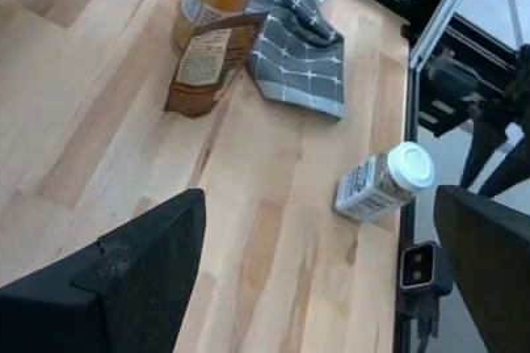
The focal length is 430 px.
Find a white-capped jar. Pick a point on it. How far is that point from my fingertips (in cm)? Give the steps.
Where the fingertips would meet: pixel (316, 205), depth: about 11.0 cm
White-capped jar: pixel (382, 183), depth: about 39.1 cm
Forward = object depth - fingertip depth = 39.1 - 11.0 = 28.1 cm
Right of the fingertips: about 8.7 cm
Down from the fingertips: about 2.9 cm
Distance = sqrt(forward^2 + right^2 + down^2) = sqrt(28.1^2 + 8.7^2 + 2.9^2) = 29.6 cm
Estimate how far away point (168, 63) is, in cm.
45.2
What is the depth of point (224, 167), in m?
0.42
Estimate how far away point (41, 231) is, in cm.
32.4
